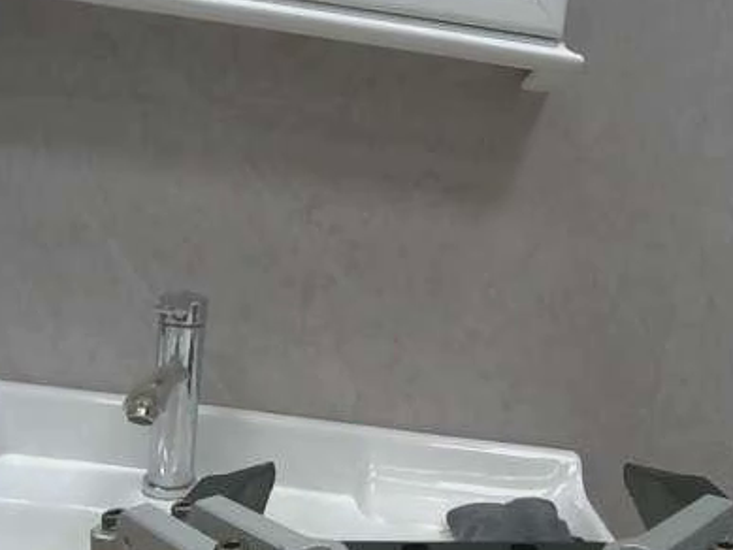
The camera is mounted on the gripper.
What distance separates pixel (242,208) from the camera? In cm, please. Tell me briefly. About 74.1 centimetres from the camera.
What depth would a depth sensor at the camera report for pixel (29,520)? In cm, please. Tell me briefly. 64.0 centimetres or so.
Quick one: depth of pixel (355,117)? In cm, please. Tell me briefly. About 73.2 centimetres from the camera.
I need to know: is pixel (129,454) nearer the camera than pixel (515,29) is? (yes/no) No
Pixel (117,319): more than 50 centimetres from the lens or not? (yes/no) Yes
